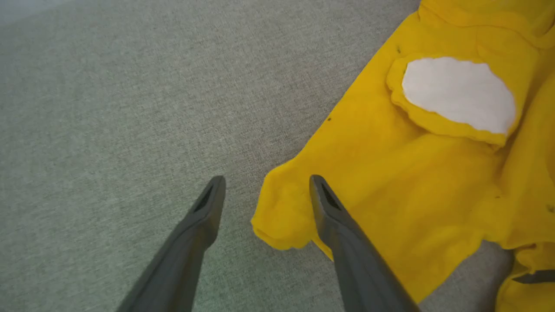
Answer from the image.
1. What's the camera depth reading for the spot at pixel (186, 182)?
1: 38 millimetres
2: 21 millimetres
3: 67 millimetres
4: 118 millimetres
4
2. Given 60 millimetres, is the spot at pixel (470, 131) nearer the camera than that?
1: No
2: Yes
1
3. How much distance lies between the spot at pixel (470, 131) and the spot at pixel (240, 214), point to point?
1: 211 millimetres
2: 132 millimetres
2
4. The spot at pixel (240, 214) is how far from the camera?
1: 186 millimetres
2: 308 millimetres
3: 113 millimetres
3
